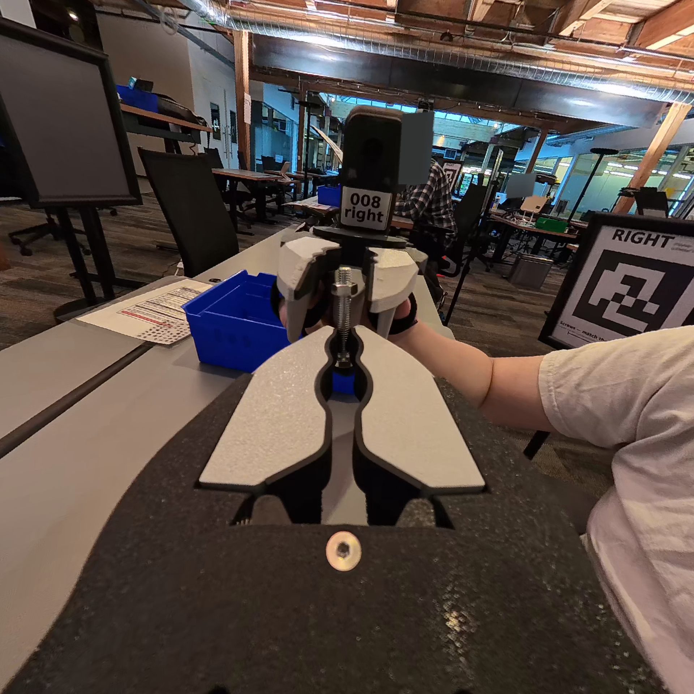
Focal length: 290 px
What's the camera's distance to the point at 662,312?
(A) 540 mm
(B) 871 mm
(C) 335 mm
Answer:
A
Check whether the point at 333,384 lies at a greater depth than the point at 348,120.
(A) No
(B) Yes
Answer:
B
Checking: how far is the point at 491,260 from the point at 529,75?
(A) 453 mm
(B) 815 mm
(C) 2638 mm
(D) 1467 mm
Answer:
C
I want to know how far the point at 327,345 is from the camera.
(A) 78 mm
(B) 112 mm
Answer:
B
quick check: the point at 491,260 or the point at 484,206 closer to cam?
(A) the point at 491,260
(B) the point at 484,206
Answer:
B
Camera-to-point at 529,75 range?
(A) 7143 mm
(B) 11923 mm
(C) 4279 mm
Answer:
C
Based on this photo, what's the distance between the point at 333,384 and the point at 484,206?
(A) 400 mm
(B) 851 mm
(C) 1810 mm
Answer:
C
